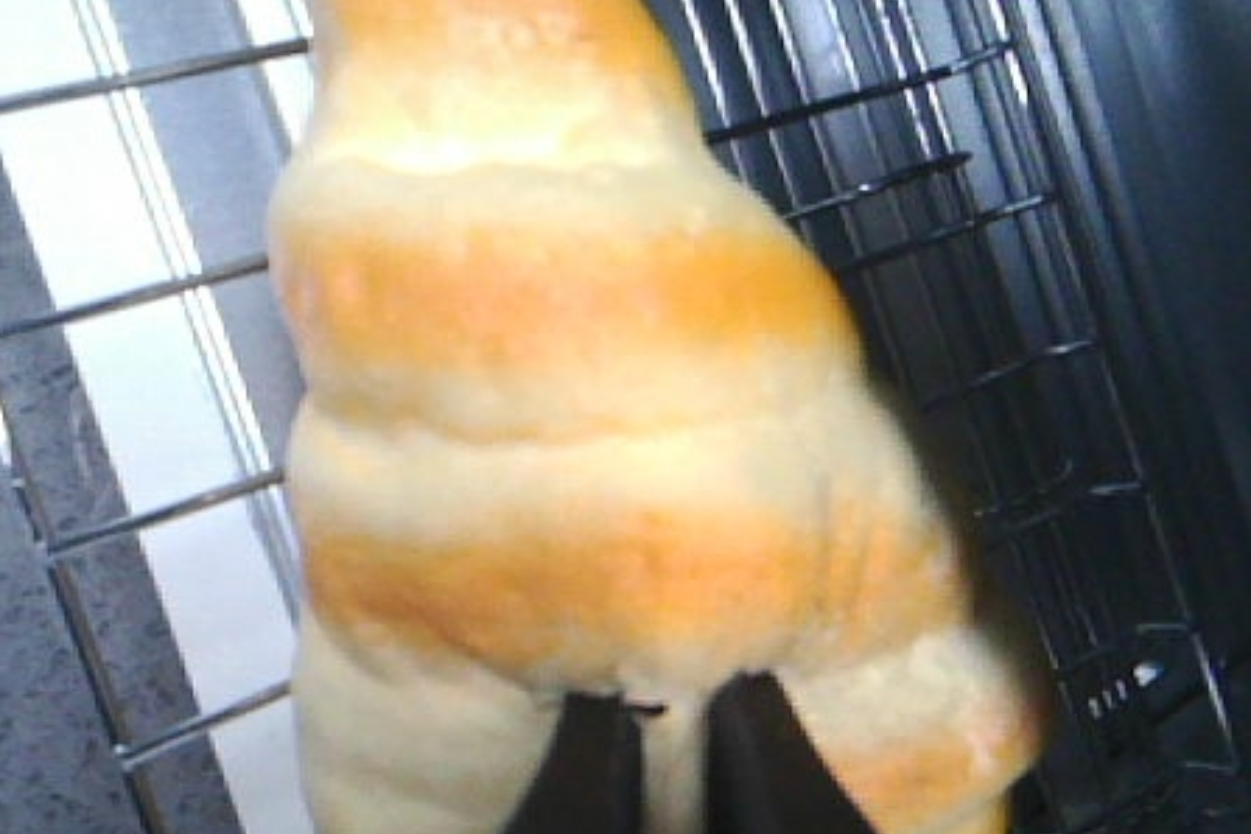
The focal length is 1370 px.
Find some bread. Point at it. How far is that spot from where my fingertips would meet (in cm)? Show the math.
Where the fingertips would meet: pixel (691, 787), depth ≈ 11.7 cm
Bread: pixel (600, 457), depth ≈ 11.0 cm
Forward = object depth - fingertip depth = 11.0 - 11.7 = -0.7 cm
Right of the fingertips ≈ -0.7 cm
Down from the fingertips ≈ -2.8 cm
Straight-line distance = sqrt(forward^2 + right^2 + down^2) = sqrt((-0.7)^2 + (-0.7)^2 + (-2.8)^2) = 3.0 cm
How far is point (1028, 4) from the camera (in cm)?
27.8
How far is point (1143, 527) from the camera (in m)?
0.281
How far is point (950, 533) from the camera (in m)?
0.133
